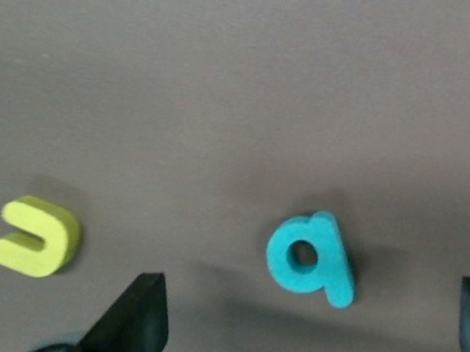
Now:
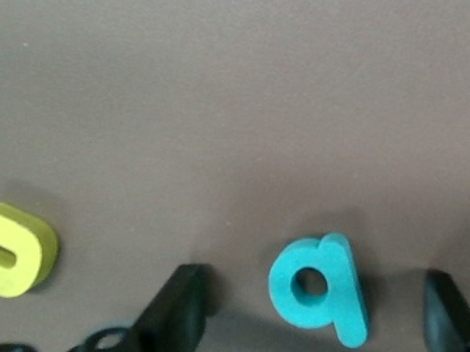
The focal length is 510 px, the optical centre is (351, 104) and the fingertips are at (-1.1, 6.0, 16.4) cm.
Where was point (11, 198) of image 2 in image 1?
[37, 191]
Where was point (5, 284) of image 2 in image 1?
[36, 266]
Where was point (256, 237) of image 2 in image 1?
[255, 216]
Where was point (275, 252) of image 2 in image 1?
[271, 228]
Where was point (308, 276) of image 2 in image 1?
[301, 248]
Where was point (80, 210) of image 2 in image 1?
[99, 199]
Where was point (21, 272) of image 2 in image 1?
[49, 255]
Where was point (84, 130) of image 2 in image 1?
[100, 129]
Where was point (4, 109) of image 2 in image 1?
[28, 113]
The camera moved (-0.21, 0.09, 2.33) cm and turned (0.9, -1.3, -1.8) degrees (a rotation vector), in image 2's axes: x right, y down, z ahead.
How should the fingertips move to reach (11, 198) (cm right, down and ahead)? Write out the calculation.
In image 1: (37, 191)
Lens distortion: small
Corrected for the turn = (37, 191) rotated by (-0.9, 1.3, 1.8) degrees = (49, 188)
Disparity in x = 49 - 11 = 38 px
Pixels from centre = 49 - 351 = -302 px
Depth = (focal length × move right - pixels from centre × move ahead) / disparity = (510 × (-0.21) - (-302) × 2.33) / 38 = (-107.1 - (-703.66)) / 38 = 596.56 / 38 = 15.7 cm
Right of the camera = (x - centre x) × depth / focal length = (11 - 351) × 15.7 / 510 = -10.5 cm
Down from the camera = (y - centre y) × depth / focal length = (198 - 104) × 15.7 / 510 = 2.9 cm
Offset = (right, down, depth) - fingertips = (-10.5, 2.9, 15.7) - (-1.1, 6.0, 16.4) = (-9.4, -3.1, -0.7) cm
Is that point where the fingertips would close? no
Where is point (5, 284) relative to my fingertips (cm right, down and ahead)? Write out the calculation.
In image 1: (36, 266)
Lens distortion: small
Corrected for the turn = (36, 266) rotated by (-0.9, 1.3, 1.8) degrees = (45, 263)
Disparity in x = 45 - 5 = 40 px
Pixels from centre = 45 - 351 = -306 px
Depth = (focal length × move right - pixels from centre × move ahead) / disparity = (510 × (-0.21) - (-306) × 2.33) / 40 = (-107.1 - (-712.98)) / 40 = 605.88 / 40 = 15.1 cm
Right of the camera = (x - centre x) × depth / focal length = (5 - 351) × 15.1 / 510 = -10.2 cm
Down from the camera = (y - centre y) × depth / focal length = (284 - 104) × 15.1 / 510 = 5.3 cm
Offset = (right, down, depth) - fingertips = (-10.2, 5.3, 15.1) - (-1.1, 6.0, 16.4) = (-9.1, -0.7, -1.3) cm
Is that point where the fingertips would close? no
